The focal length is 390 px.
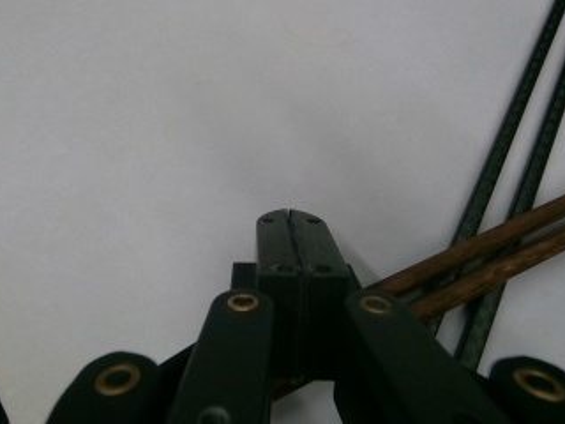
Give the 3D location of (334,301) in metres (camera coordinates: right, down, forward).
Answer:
(0.009, 0.017, 0.072)

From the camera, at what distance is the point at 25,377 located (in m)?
0.101

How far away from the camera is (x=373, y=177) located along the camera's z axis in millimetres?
124

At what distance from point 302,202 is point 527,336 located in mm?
70

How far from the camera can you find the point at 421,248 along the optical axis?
0.377ft

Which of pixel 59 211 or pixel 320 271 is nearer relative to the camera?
pixel 320 271

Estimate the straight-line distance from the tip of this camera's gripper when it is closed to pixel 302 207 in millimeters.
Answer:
13

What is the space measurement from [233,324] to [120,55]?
128 mm

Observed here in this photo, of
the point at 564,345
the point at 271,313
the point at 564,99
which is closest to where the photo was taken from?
the point at 271,313

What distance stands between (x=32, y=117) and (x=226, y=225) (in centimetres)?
8.7

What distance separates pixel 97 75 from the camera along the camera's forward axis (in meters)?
0.142

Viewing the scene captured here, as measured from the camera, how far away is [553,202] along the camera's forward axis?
11.8cm

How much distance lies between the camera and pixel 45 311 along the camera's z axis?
108 mm

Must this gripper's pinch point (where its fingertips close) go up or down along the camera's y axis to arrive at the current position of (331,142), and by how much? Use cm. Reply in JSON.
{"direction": "up", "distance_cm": 3.0}

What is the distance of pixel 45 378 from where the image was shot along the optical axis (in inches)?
3.97

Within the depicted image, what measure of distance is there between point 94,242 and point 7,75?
0.282ft

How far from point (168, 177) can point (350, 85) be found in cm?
7.1

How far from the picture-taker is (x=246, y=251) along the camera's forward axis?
113 mm

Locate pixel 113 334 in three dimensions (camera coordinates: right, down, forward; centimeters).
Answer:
(-4.8, 3.5, 10.6)

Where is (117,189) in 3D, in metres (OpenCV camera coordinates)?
(-0.055, -0.007, 0.123)

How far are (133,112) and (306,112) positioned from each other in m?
0.062

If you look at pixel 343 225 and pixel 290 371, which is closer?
pixel 290 371

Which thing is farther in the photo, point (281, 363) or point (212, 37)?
point (212, 37)

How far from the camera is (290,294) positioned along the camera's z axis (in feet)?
0.236

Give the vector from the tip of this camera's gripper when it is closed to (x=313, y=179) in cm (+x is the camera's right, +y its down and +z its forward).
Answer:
(1.1, -1.7, 1.1)

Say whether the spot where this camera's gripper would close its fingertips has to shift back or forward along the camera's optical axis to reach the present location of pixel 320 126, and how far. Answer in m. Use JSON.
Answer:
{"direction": "forward", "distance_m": 0.019}

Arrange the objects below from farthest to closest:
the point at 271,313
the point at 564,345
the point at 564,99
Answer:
the point at 564,99 → the point at 564,345 → the point at 271,313
